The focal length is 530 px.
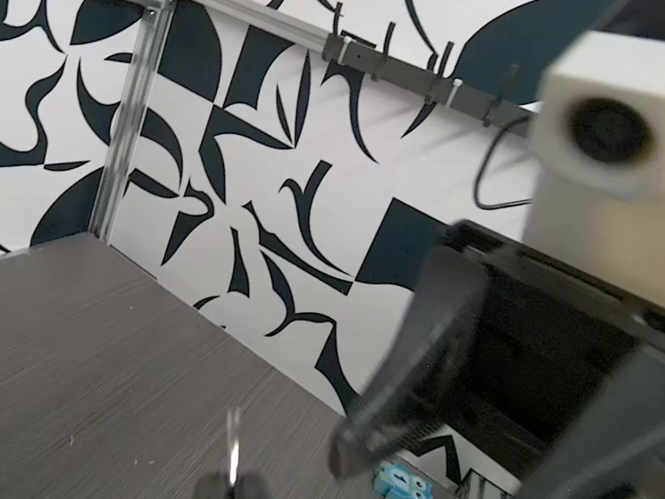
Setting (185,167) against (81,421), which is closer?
(81,421)

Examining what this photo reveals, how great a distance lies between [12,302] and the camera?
2.168ft

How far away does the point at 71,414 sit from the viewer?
0.561 meters

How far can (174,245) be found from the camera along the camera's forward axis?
92.5cm

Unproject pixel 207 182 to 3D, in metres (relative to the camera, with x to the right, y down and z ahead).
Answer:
(-0.219, -0.109, 0.878)

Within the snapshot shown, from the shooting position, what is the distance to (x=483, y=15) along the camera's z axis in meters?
0.703

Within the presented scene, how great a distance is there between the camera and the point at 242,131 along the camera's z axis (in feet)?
2.752

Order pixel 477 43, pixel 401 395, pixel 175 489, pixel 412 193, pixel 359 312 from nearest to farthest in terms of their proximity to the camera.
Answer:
pixel 401 395, pixel 175 489, pixel 477 43, pixel 412 193, pixel 359 312

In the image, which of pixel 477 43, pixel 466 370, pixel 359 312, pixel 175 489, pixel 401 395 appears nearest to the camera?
pixel 401 395

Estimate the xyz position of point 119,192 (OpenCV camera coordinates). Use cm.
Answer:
(-40.5, -10.2, 93.3)

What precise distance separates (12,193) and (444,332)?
2.520ft

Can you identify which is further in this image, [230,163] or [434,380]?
[230,163]

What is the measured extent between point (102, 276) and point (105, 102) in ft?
0.922

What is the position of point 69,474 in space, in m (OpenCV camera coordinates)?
(-0.266, 0.212, 0.502)

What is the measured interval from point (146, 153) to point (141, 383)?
420 mm

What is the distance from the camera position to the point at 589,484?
5.70 inches

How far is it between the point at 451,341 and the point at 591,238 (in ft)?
0.173

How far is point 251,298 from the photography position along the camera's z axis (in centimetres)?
89.8

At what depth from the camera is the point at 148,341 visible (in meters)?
0.732

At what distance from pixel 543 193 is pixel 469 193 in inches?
22.72

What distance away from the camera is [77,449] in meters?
0.531

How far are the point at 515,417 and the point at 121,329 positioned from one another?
2.092 ft
